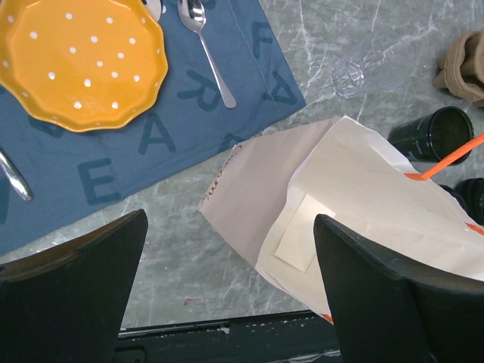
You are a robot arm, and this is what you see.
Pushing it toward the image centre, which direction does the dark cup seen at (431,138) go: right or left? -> left
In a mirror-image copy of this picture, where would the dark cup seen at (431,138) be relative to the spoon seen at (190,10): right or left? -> left
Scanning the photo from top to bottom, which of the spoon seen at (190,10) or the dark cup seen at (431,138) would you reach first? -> the spoon
